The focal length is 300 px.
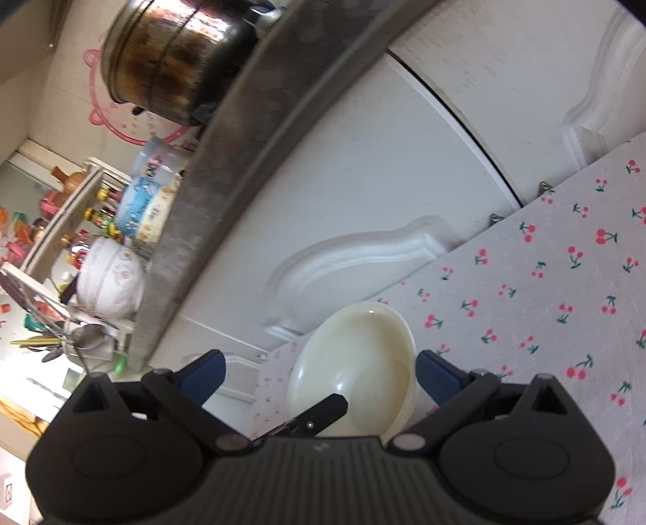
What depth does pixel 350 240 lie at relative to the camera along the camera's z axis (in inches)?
9.19

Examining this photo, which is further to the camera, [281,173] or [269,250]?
[269,250]

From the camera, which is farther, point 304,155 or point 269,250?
point 269,250

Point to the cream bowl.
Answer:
[363,355]

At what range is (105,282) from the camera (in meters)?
0.333

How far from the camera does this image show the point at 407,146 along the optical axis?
0.162 m

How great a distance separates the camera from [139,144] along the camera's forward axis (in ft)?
2.105

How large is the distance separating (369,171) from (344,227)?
52 mm

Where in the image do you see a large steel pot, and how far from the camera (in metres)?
(178, 61), 0.247 metres

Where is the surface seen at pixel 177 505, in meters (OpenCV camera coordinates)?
(-0.024, 0.037, 0.036)

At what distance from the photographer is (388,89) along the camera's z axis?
13.4cm

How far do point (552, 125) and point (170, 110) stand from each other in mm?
414

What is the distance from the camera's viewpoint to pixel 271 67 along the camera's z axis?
11.2cm

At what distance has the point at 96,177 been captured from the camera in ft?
1.784

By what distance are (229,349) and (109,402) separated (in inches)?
15.40

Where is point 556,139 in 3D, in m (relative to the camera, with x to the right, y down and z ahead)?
(0.152, -0.093, 0.133)

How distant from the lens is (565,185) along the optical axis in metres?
0.146

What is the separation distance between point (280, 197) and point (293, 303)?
13.7cm

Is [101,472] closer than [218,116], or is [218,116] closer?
[101,472]

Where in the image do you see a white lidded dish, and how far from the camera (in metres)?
(109, 283), 0.337 metres
